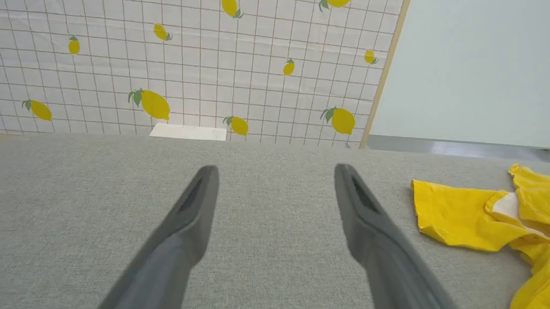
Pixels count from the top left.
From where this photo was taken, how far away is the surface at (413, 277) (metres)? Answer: 0.074 m or so.
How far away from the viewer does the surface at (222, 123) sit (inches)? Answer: It's roughly 36.8 in from the lens.
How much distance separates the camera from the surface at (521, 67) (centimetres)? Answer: Somewhere near 112.2 cm.
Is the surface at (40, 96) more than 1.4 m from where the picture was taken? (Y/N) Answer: N
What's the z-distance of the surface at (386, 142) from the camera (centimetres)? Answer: It's about 124.1 cm away.
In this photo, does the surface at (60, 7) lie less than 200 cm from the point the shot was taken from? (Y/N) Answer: Y
